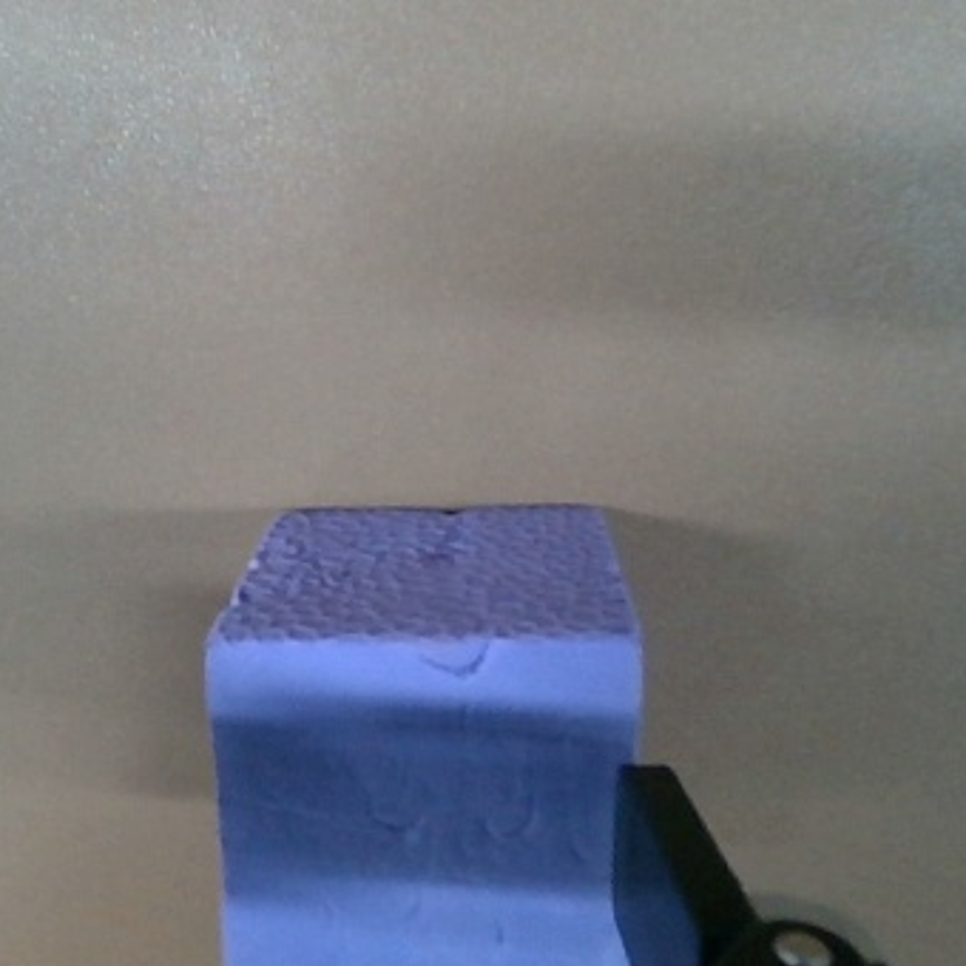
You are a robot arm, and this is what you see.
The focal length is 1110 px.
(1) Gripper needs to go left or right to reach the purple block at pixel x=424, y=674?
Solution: Right
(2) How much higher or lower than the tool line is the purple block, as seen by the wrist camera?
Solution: 2.7 cm up
